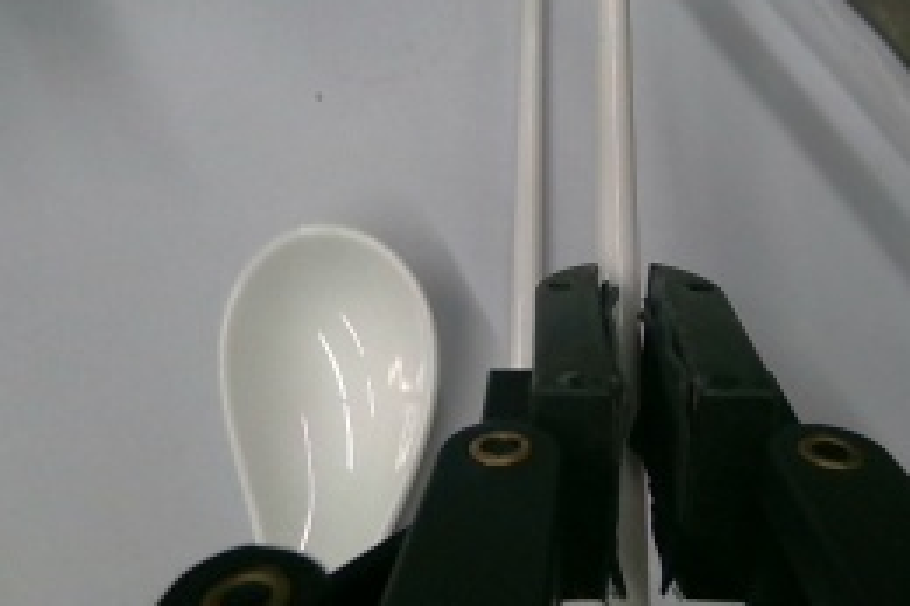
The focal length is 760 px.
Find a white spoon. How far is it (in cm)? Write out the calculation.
Position in the image: (327, 331)
Edges: (225, 399), (432, 399)
Apparent size = 432 - 225 = 207 px
Physical size ≈ 4.3 cm
Depth = focal length · physical size / apparent size = 760 · 4.3 / 207 = 15.8 cm
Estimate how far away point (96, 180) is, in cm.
18.1
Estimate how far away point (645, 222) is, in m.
0.163
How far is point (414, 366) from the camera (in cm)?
15.5
